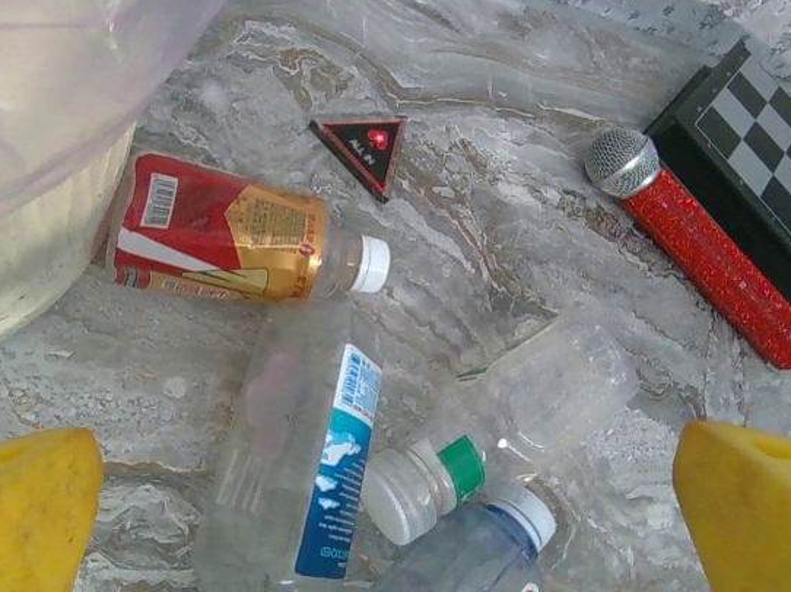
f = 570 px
Query: A guess about which side of the microphone near <699, 241> the small red-and-black triangle near <359, 149> is on turned out incorrect. Which side was guessed, left or right?
1: right 2: left
Result: 1: right
Query: A list of the two items meant to run from right to left was accidentally written left to right. Which item heads that mistaken list, the small red-and-black triangle near <359, 149> or the microphone near <699, 241>?
1: the small red-and-black triangle 2: the microphone
Result: 1: the small red-and-black triangle
Query: Suppose the wrist-camera picture is spun 180 degrees. Of the microphone near <699, 241> or the small red-and-black triangle near <359, 149>, which ends up closer to the image's top?
1: the microphone 2: the small red-and-black triangle
Result: 1: the microphone
